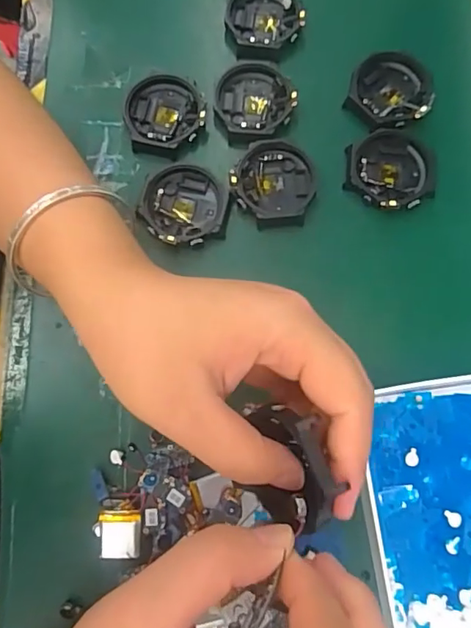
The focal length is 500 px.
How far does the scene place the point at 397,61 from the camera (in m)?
0.317

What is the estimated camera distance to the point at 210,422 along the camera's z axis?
173mm

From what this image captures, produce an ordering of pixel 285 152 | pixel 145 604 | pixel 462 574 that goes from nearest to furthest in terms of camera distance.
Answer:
1. pixel 145 604
2. pixel 462 574
3. pixel 285 152

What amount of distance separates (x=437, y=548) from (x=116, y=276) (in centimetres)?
21.1

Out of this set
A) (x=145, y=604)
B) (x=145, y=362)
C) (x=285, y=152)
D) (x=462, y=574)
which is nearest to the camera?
(x=145, y=604)

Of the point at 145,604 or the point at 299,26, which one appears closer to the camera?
the point at 145,604

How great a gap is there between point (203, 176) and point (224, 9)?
0.120 m

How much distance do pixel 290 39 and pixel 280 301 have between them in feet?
0.735

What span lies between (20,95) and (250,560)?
247 mm

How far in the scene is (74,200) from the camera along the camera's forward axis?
218 millimetres

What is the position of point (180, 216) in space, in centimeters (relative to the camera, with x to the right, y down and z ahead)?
(-3.3, -5.8, 30.0)

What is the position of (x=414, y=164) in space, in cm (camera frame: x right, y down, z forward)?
(10.9, -9.1, 30.7)

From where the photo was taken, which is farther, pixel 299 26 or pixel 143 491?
pixel 299 26

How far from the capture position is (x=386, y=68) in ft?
1.047

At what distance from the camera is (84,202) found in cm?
22.0

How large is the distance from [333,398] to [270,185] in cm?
17.1

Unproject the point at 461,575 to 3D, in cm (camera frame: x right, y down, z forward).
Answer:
(11.4, 13.3, 25.4)

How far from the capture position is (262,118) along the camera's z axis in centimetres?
31.2

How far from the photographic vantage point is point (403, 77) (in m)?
0.319

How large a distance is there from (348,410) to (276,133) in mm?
197

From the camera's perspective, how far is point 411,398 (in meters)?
0.277

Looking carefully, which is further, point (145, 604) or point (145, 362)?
point (145, 362)

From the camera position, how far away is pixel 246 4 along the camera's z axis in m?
0.332
